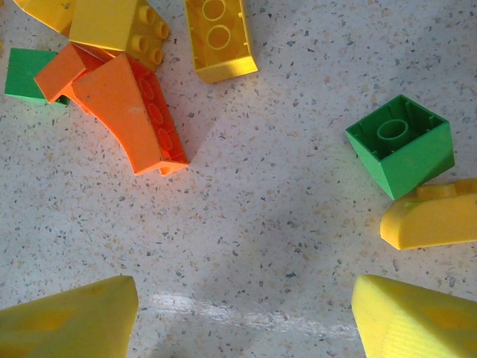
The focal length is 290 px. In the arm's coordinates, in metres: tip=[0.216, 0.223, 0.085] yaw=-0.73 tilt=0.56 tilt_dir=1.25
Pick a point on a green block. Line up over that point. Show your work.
Green block: pixel (401, 142)
Spot straight below the gripper: (275, 248)
Gap right in the image ~ 0.061 m
Gap up in the image ~ 0.053 m
Image right, in the arm's axes = (cos(yaw), sin(yaw)) = (cos(-0.73), sin(-0.73)) = (0.745, -0.667)
Image up, in the arm's axes = (-sin(yaw), cos(yaw)) = (0.667, 0.745)
Move = gap right * image right + gap up * image up = 0.061 * (0.745, -0.667) + 0.053 * (0.667, 0.745) = (0.081, -0.001) m
New position = tip + move = (0.216, 0.223) + (0.081, -0.001) = (0.297, 0.222) m
Length of the move = sqrt(0.081**2 + (-0.001)**2) = 0.081 m
Lined up already (within 0.02 m)? 0.081 >= 0.02, so no
